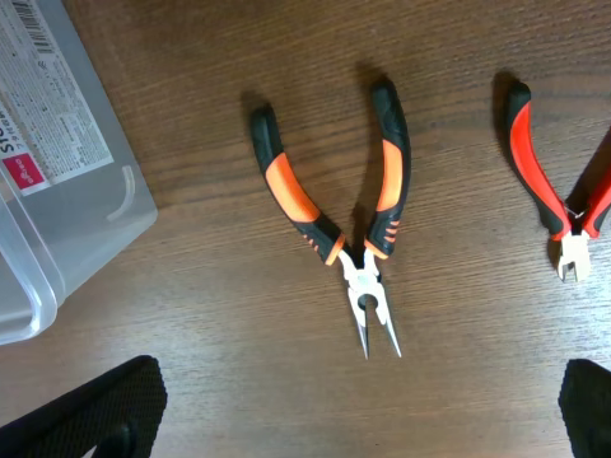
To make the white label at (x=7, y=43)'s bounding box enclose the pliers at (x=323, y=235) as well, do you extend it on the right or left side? right
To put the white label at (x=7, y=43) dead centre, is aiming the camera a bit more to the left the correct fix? yes
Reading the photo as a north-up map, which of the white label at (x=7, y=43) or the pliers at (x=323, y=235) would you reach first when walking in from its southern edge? the pliers
